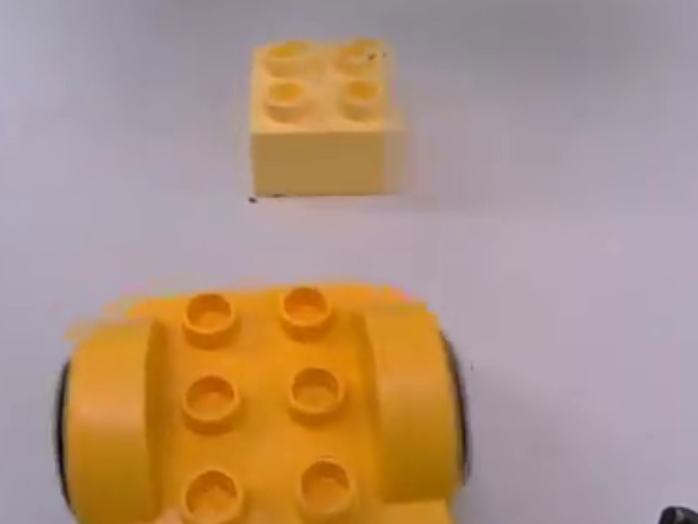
**Question:** Pixel column 272, row 345 from the pale block at column 323, row 121, distance? Use cm. No need to be exact. Spell it out.
**Answer:** six centimetres

**Question:** How far is pixel column 140, row 226 from where the picture was taken? Use cm. No need to be exact. Spell it out.
**Answer:** sixteen centimetres

**Question:** Determine the distance from pixel column 667, row 35 to pixel column 603, row 482. Use cm. No need to be exact. Spell it out.
**Answer:** fifteen centimetres

**Question:** Need to know the nearer one: the pale block at column 323, row 121 or pixel column 272, row 345.
**Answer:** pixel column 272, row 345

**Question:** From the camera, how far is pixel column 290, row 413? Use cm. No need to be exact. Spell it out.
**Answer:** eleven centimetres

**Question:** Which is the closer of the two, pixel column 603, row 482 or pixel column 475, row 176?
**Answer:** pixel column 603, row 482

**Question:** What's the camera's distance to pixel column 541, row 147? Use cm. No need to be exact. Spell it out.
**Answer:** nineteen centimetres

**Question:** Range to pixel column 667, row 35? Use cm. No need to be exact. Spell it out.
**Answer:** twenty-two centimetres

